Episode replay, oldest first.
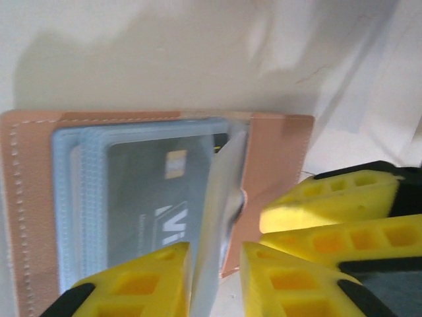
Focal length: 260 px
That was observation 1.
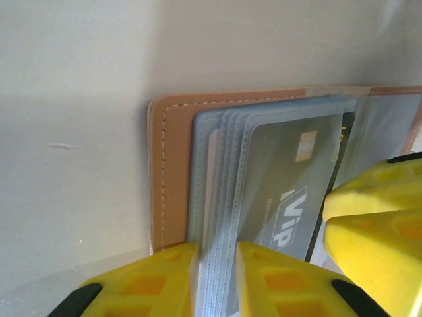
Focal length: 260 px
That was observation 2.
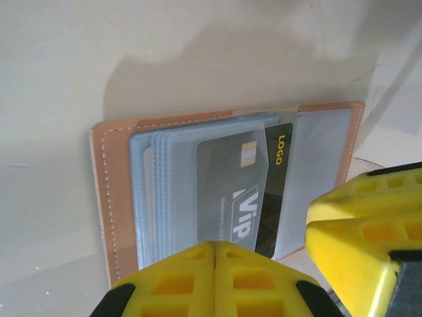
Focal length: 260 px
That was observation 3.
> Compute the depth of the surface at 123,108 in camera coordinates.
9.1 cm
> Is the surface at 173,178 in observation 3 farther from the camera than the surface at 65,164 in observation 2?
Yes
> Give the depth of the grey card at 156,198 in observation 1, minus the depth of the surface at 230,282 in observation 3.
3.5 cm
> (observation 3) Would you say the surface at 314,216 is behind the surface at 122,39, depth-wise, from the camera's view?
Yes
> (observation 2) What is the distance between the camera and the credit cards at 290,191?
9.8 cm
